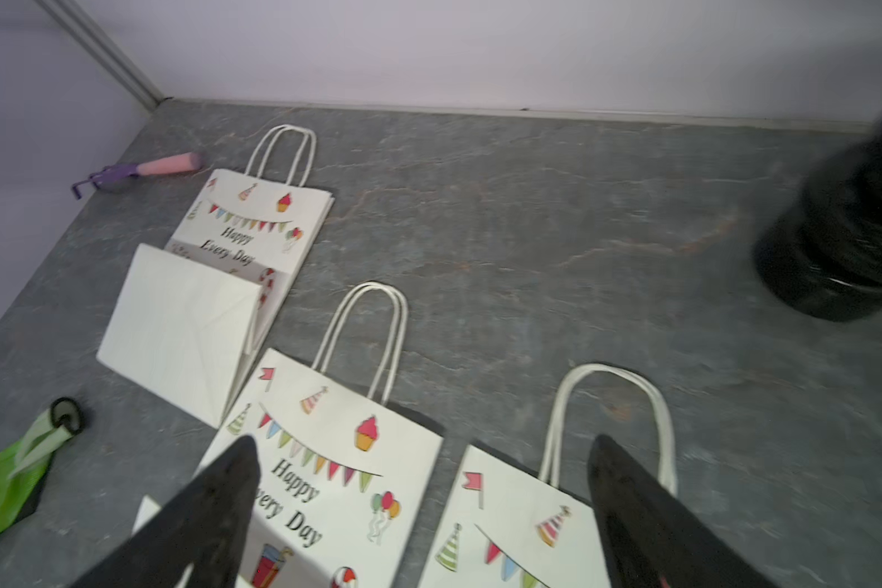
(1) What's the horizontal offset of the bag at [347, 459] from the tool tip in this view?
(a) 6.7 cm to the left
(b) 6.7 cm to the right
Solution: a
(2) How much more forward travel do the fingers need to be level with the bag at [347, 459]?
(a) 16.1 cm
(b) 50.3 cm
(c) 28.5 cm
(d) 9.1 cm
Solution: a
